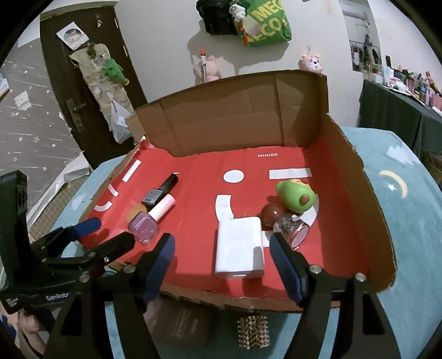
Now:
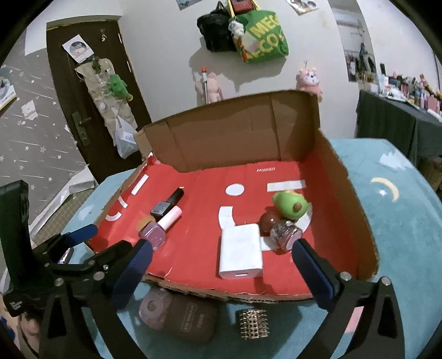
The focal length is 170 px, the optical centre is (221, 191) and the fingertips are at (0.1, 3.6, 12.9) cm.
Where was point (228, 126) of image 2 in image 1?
[227, 107]
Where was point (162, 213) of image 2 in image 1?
[153, 202]
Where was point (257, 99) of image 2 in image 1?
[260, 78]
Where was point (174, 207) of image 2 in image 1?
[167, 196]
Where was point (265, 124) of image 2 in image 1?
[267, 106]
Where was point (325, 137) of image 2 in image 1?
[334, 122]
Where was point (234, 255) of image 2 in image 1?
[233, 252]
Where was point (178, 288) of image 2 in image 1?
[168, 292]
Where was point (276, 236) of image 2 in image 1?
[280, 232]
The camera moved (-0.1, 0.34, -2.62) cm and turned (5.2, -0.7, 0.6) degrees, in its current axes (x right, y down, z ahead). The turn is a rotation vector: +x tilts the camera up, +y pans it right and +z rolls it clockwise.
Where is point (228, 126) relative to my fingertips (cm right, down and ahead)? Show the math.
In image 1: (227, 107)
Lens distortion: small
Corrected for the turn = (227, 107) rotated by (-5.2, 0.7, -0.6) degrees = (228, 125)
Parallax in y = 125 - 126 = -1 px, too small to triangulate
Estimated depth: about 30.1 cm
Right of the camera: about 1.3 cm
Down from the camera: about -12.1 cm
From the fingertips = (right, down, depth) - fingertips = (1.3, -12.1, 30.1) - (0.1, 3.6, 12.9) = (1.2, -15.7, 17.2) cm
Is that point where the fingertips would close? no
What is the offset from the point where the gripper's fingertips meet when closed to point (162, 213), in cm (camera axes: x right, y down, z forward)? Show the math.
In image 1: (153, 202)
Lens distortion: small
Corrected for the turn = (153, 202) rotated by (-5.2, 0.7, -0.6) degrees = (155, 218)
Parallax in x = 155 - 162 = -7 px, too small to triangulate
Estimated depth: about 26.3 cm
Right of the camera: about -9.7 cm
Down from the camera: about 3.6 cm
From the fingertips = (right, down, depth) - fingertips = (-9.7, 3.6, 26.3) - (0.1, 3.6, 12.9) = (-9.8, 0.0, 13.4) cm
Is that point where the fingertips would close? no
